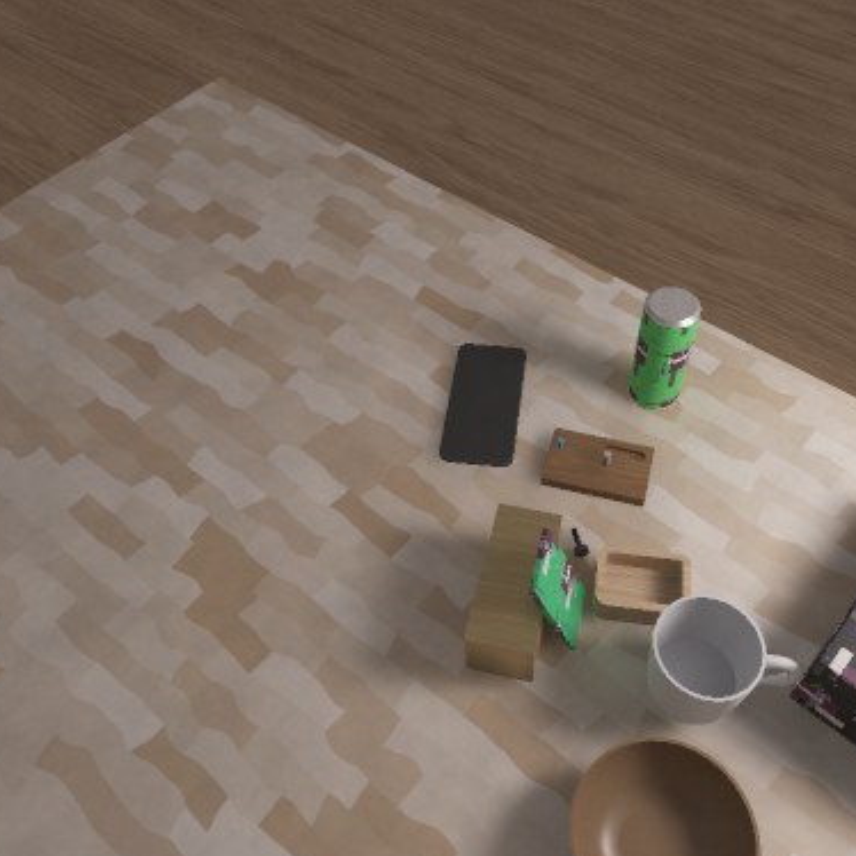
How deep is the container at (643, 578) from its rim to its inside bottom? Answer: 2.3 centimeters
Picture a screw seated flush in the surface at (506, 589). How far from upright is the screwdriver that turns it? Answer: 0°
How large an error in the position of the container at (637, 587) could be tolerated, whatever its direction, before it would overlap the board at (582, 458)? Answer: 6.2 centimeters
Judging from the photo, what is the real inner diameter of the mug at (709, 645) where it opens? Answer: 8.1 centimeters
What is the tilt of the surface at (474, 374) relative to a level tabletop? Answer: 0°
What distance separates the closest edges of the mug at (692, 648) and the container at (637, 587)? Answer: 0.7 centimeters
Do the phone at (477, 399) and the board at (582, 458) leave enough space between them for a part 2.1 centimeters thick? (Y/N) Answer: Y
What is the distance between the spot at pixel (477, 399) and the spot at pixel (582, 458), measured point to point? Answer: 13.2 centimeters
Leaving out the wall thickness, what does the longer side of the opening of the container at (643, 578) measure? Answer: 6.9 centimeters
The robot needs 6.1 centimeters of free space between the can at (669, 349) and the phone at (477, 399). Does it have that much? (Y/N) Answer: Y
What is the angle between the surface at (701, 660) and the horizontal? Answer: 0°
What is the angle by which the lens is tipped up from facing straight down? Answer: 37°
